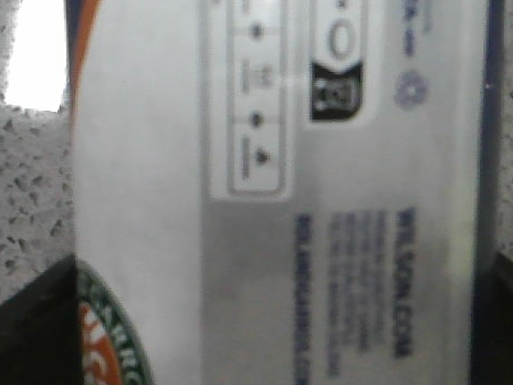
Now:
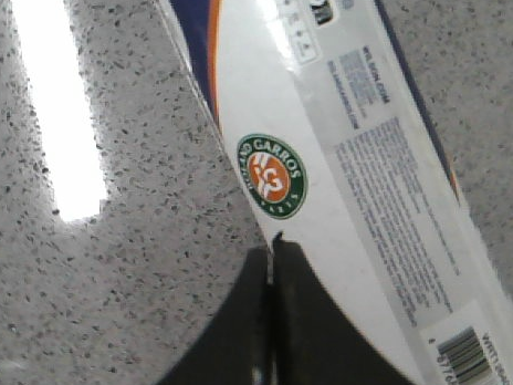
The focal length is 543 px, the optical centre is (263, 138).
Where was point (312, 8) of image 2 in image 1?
moved
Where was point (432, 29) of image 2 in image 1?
out of view
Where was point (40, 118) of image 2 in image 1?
out of view
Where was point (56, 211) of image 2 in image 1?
out of view
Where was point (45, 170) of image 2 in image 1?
out of view
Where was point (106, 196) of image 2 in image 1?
out of view
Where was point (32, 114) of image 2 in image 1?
out of view
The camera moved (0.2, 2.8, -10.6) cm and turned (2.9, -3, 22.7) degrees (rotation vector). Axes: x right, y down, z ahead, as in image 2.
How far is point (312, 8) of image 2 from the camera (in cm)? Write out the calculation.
In image 1: it moved, so can't triangulate
Estimated depth ≈ 12.8 cm
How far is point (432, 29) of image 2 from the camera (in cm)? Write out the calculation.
In image 1: out of view, so can't triangulate
Estimated depth ≈ 25.6 cm
